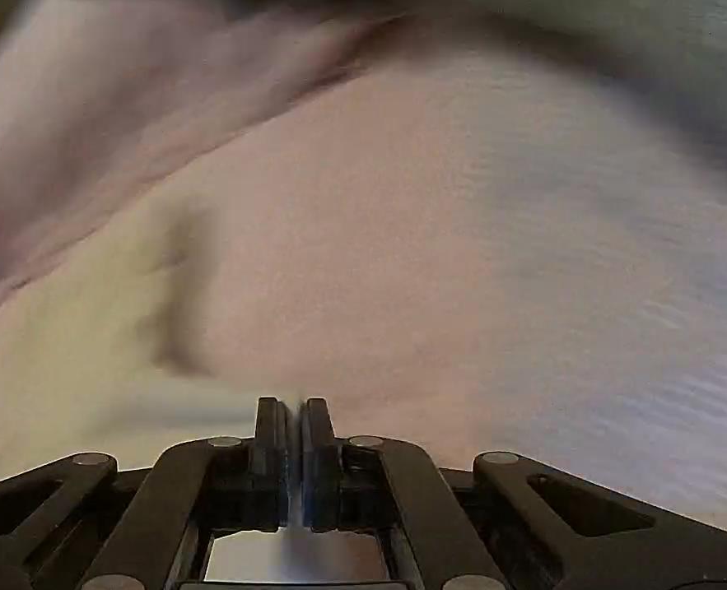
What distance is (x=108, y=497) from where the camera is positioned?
8.0cm

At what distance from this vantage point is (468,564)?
65mm

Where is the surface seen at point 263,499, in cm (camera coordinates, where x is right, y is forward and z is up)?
(-1.5, 9.1, -3.2)

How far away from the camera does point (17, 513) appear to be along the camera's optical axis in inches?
2.83

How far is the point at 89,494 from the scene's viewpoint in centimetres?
7.5

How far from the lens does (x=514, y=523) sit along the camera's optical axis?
7.5cm

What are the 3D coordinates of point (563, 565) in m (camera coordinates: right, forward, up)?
(0.024, 0.063, -0.031)

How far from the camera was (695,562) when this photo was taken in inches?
2.38

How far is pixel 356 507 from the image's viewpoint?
95 mm

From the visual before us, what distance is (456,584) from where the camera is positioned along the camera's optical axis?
6.1cm

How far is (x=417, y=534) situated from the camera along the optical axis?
0.071 metres

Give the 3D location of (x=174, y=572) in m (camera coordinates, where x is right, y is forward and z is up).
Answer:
(-0.021, 0.062, -0.032)
